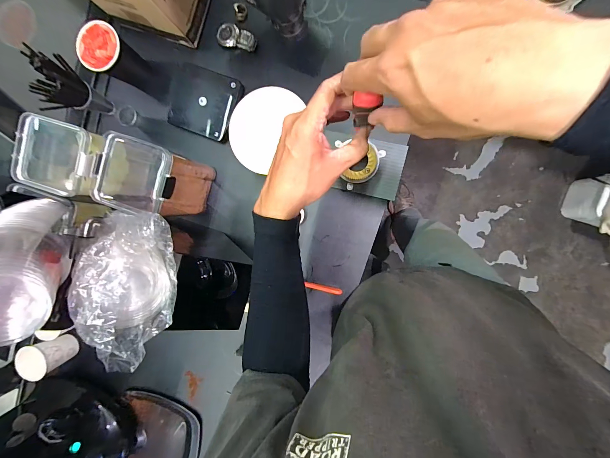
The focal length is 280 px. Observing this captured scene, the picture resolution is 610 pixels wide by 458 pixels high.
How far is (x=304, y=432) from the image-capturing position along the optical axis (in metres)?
0.25

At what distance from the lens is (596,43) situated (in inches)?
4.99

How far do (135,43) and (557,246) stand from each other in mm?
1714

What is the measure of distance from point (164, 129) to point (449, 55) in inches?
21.53

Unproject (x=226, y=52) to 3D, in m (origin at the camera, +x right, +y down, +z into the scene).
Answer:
(-0.149, -0.337, 0.534)

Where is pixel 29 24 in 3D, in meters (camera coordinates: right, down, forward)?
(-0.478, -0.356, 0.488)

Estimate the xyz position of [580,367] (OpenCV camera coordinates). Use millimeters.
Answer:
(226, 113, 229)

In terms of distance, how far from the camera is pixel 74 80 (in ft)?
1.45

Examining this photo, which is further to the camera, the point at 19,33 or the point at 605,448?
the point at 19,33

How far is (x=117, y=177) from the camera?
506mm

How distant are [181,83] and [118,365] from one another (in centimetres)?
49.7

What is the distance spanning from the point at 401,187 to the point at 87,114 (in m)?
1.17

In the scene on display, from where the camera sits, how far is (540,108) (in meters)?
0.14

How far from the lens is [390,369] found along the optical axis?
0.930 ft

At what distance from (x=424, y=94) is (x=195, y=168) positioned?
465mm

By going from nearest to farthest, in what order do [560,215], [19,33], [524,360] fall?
1. [524,360]
2. [19,33]
3. [560,215]

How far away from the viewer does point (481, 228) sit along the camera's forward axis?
1342 millimetres

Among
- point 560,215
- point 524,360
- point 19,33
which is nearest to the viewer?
point 524,360

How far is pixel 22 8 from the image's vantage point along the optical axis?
477 mm

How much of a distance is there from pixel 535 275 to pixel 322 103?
1550mm

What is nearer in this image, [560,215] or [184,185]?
[184,185]

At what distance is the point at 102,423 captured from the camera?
56.0 centimetres

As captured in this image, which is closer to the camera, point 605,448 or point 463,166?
point 605,448
